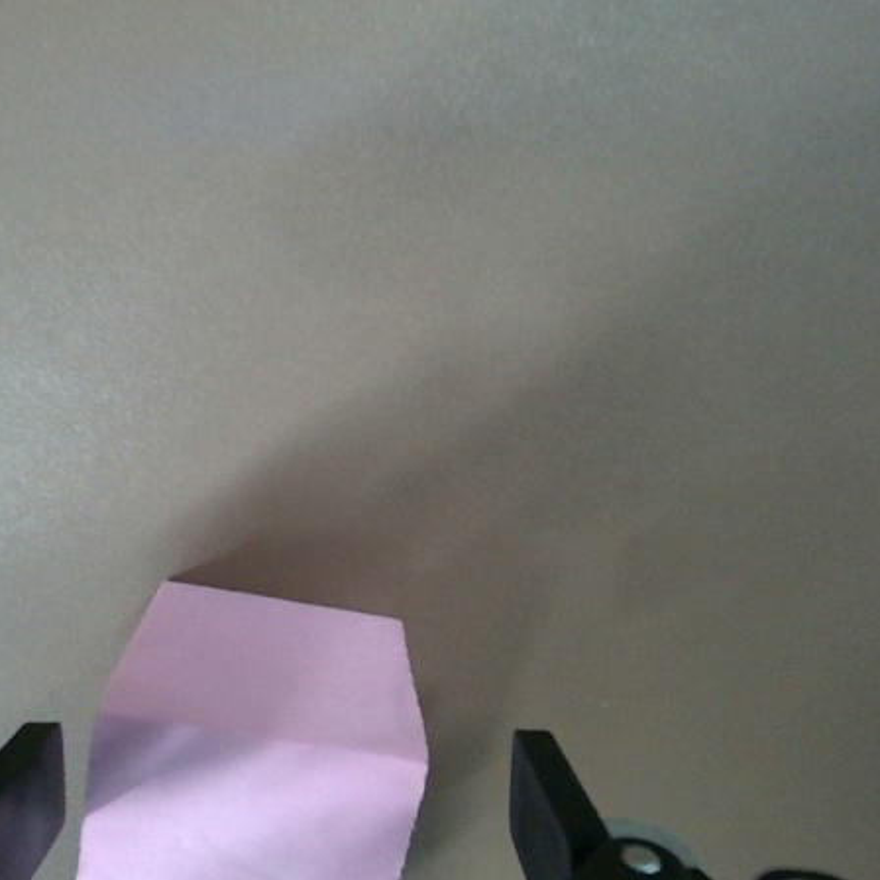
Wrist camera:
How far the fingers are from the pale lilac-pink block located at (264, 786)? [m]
I'd put it at 0.027 metres.

